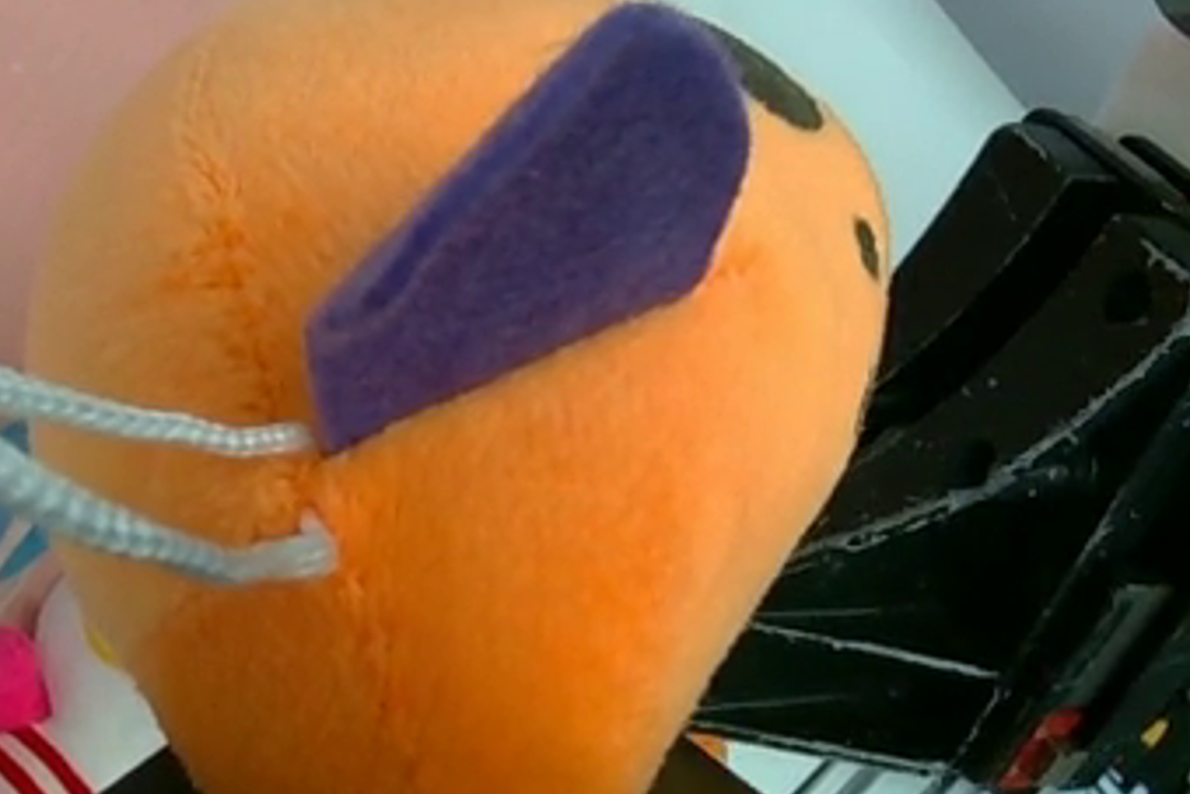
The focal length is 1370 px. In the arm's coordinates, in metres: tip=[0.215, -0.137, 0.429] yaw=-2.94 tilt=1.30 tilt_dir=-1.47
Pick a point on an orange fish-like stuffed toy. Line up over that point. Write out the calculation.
Orange fish-like stuffed toy: at (470, 236)
Where the gripper would land: (439, 643)
Offset right in the image ≈ -0.024 m (measured parallel to the ground, though from here the point appears right of the landing spot)
Offset up in the image ≈ 0.000 m
Image right, in the arm's axes = (cos(yaw), sin(yaw)) = (cos(-2.94), sin(-2.94)) = (-0.980, -0.200)
Image up, in the arm's axes = (-sin(yaw), cos(yaw)) = (0.200, -0.980)
Move = offset right × image right + offset up × image up = -0.024 × (-0.980, -0.200) + 0.000 × (0.200, -0.980) = (0.024, 0.005) m
Target = tip + move = (0.215, -0.137) + (0.024, 0.005) = (0.239, -0.132) m
Length of the move = √(0.024² + 0.005²) = 0.025 m
Lined up before the move (within 0.02 m)? 0.025 ≥ 0.02, so no
